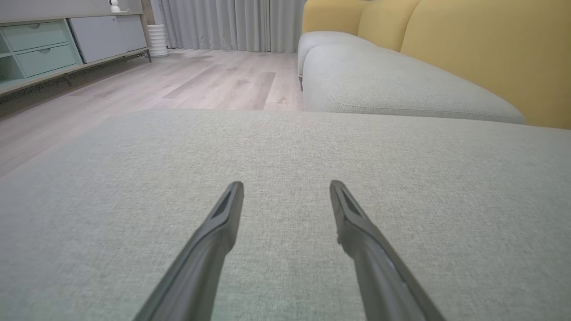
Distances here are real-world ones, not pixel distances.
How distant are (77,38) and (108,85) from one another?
1.198 feet

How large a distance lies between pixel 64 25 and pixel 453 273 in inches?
93.18

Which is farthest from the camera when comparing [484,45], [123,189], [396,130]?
[484,45]

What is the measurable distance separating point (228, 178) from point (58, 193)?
16.5cm

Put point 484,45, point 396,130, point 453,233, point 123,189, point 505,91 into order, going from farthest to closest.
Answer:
point 484,45 → point 505,91 → point 396,130 → point 123,189 → point 453,233

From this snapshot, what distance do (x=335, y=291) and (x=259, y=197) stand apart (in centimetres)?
9.5

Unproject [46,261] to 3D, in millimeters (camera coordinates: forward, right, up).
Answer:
(144, -170, -65)

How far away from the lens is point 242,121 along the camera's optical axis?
334 millimetres

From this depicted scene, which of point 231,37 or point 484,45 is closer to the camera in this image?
point 484,45

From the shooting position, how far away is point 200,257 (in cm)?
6.6

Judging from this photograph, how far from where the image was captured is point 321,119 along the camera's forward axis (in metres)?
0.343

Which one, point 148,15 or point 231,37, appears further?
point 231,37

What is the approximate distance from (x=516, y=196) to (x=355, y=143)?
0.163m

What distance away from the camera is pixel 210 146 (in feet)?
0.859

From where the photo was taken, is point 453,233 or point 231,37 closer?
point 453,233

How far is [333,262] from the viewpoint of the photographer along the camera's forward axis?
0.480 ft

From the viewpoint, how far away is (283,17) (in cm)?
303.2

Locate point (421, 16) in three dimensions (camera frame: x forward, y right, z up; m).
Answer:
(1.163, 0.749, 0.854)

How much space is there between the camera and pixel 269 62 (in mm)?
2615

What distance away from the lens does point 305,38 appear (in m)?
1.985

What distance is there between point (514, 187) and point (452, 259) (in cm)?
13.3

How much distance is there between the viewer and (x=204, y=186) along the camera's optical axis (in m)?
0.203

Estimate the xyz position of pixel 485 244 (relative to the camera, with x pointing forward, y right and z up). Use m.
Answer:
(0.157, 0.149, -0.055)
